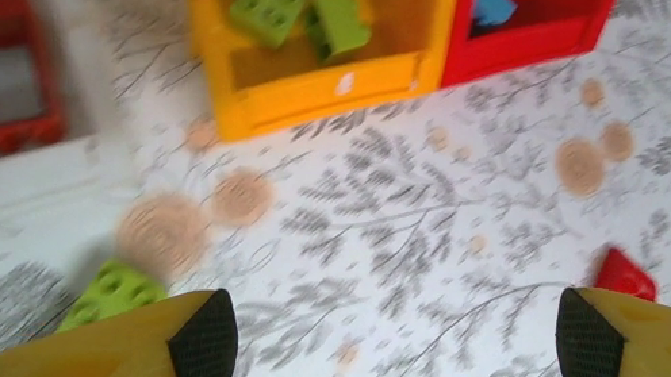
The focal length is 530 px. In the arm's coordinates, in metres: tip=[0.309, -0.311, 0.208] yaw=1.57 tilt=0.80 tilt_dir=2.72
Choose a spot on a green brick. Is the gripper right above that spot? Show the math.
Green brick: pixel (112, 289)
Going straight down, the gripper lands at: (247, 280)
Gap right in the picture: about -0.059 m
Gap up in the picture: about -0.002 m
Picture right, in the arm's axes = (cos(yaw), sin(yaw)) = (cos(1.57), sin(1.57)) = (0.001, 1.000)
Picture up, in the arm's axes = (-sin(yaw), cos(yaw)) = (-1.000, 0.001)
Move = gap right * picture right + gap up * picture up = -0.059 * (0.001, 1.000) + (-0.002) * (-1.000, 0.001) = (0.002, -0.059) m
Goal = tip + move = (0.309, -0.311) + (0.002, -0.059) = (0.311, -0.370) m
Distance to move = sqrt(0.002^2 + (-0.059)^2) = 0.059 m
Lined up (within 0.02 m)? 0.059 >= 0.02, so no
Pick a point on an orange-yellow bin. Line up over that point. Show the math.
Orange-yellow bin: pixel (315, 100)
Going straight down, the gripper lands at: (247, 280)
Gap right in the picture: about 0.023 m
Gap up in the picture: about 0.086 m
Picture right, in the arm's axes = (cos(yaw), sin(yaw)) = (cos(1.57), sin(1.57)) = (0.001, 1.000)
Picture up, in the arm's axes = (-sin(yaw), cos(yaw)) = (-1.000, 0.001)
Move = gap right * picture right + gap up * picture up = 0.023 * (0.001, 1.000) + 0.086 * (-1.000, 0.001) = (-0.086, 0.023) m
Goal = tip + move = (0.309, -0.311) + (-0.086, 0.023) = (0.223, -0.288) m
Distance to move = sqrt((-0.086)^2 + 0.023^2) = 0.089 m
Lined up to begin with (within 0.02 m)? 0.089 >= 0.02, so no
